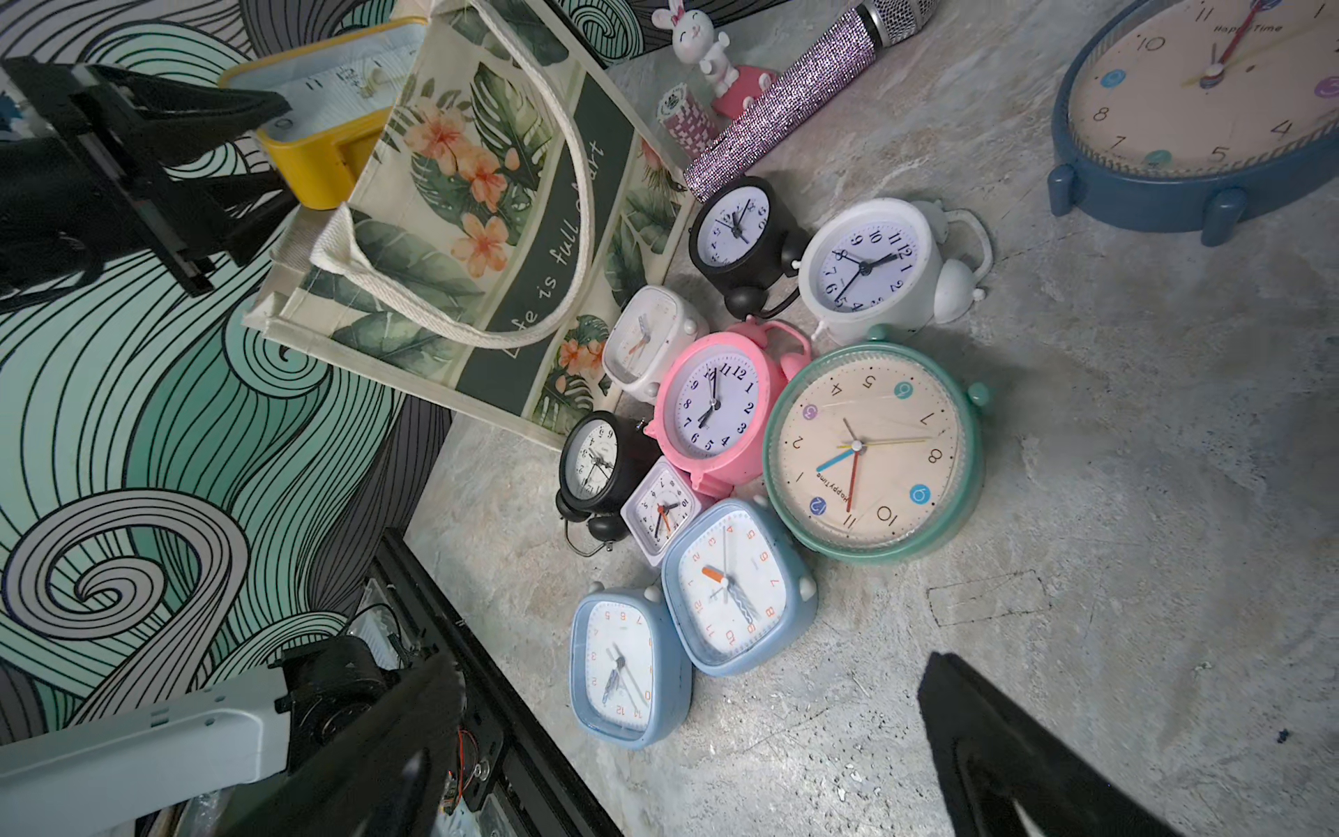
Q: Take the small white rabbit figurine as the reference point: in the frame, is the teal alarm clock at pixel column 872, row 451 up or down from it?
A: down
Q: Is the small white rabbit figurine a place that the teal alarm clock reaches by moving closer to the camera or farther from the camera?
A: farther
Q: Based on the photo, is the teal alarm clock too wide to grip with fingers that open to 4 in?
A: Yes
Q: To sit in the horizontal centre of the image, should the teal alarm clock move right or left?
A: left
